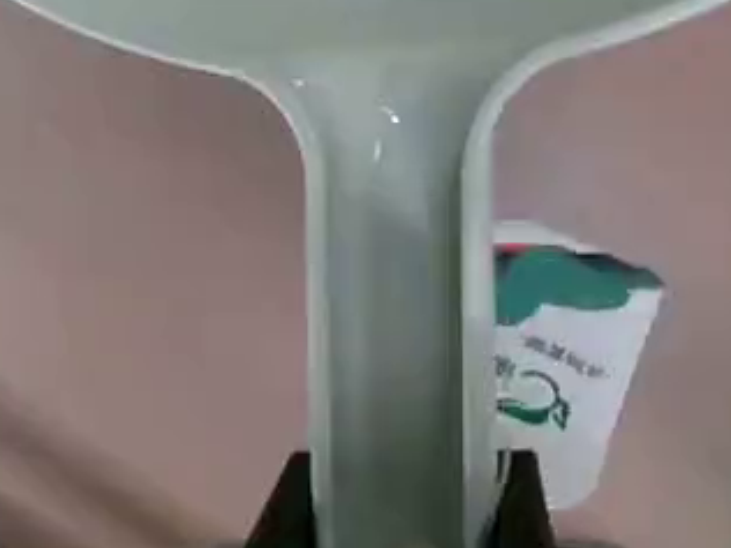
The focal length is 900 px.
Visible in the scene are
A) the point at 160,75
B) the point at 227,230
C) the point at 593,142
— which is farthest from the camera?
the point at 227,230

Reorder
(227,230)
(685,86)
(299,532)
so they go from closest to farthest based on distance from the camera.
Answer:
(299,532)
(685,86)
(227,230)

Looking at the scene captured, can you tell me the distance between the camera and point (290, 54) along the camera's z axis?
15.3cm

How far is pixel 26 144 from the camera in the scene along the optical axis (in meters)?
0.69

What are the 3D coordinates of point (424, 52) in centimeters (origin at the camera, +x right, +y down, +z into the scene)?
(1.0, -3.8, 15.1)

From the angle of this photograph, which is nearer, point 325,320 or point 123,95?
point 325,320

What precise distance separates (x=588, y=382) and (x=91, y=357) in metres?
0.47

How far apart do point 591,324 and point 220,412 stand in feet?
1.25

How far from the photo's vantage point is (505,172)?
506 mm

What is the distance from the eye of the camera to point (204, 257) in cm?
67.9

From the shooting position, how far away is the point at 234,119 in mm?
571

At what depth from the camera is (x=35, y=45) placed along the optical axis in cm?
60.9

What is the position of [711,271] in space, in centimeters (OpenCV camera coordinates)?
(19.4, -0.1, 48.9)

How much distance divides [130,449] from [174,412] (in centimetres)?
11.2

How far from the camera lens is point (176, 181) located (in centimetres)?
63.7

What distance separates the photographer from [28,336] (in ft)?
2.86

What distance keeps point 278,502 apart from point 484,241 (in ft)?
0.16

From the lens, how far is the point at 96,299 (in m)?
0.78

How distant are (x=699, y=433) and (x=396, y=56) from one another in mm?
497

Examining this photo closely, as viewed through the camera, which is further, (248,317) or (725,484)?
(248,317)

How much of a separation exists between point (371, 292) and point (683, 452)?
510 millimetres

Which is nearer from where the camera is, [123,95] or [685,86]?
[685,86]

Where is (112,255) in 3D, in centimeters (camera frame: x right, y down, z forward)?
(-19.7, -1.7, 73.1)
